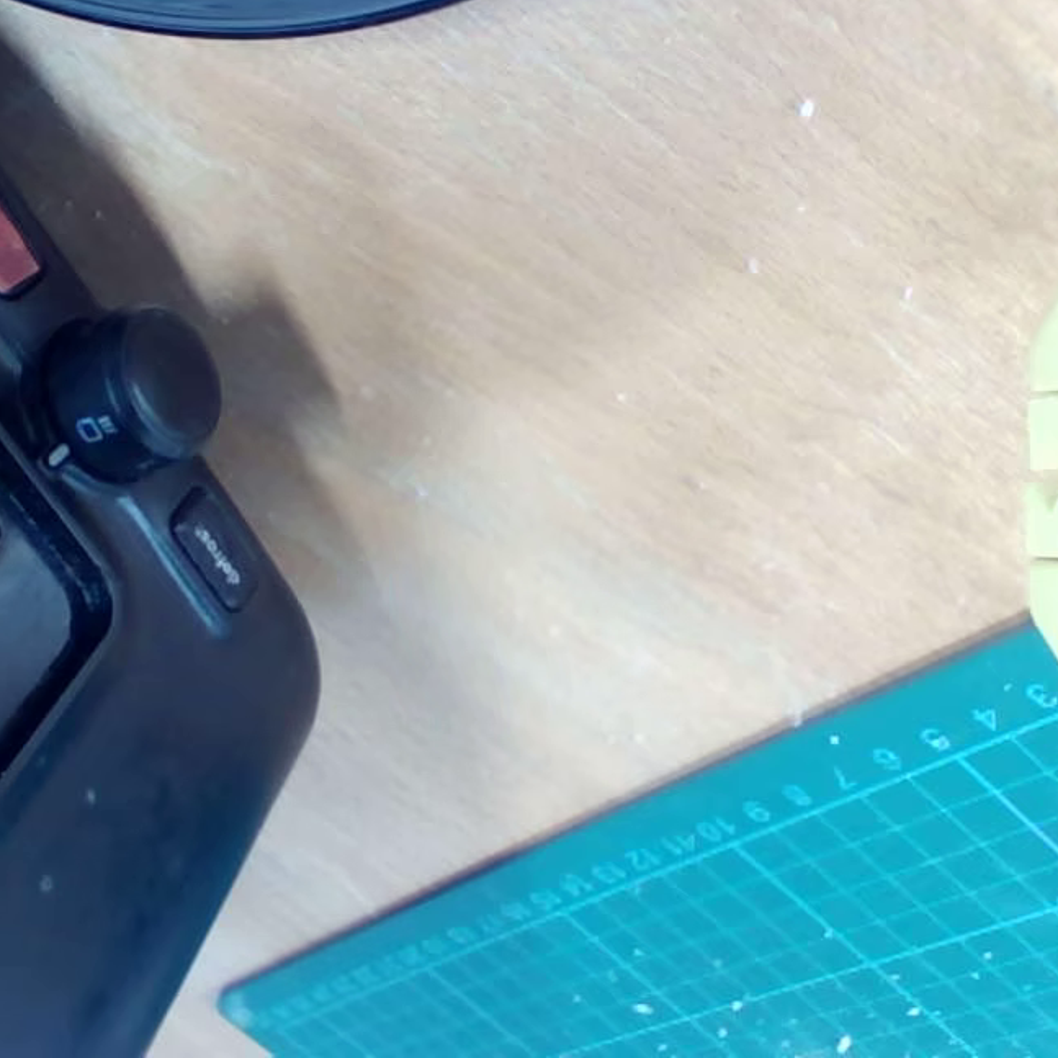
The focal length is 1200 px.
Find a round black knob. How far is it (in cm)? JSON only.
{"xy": [131, 385], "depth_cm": 25.5}
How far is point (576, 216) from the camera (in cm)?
27.3
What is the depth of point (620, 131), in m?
0.259
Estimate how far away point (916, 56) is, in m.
0.230
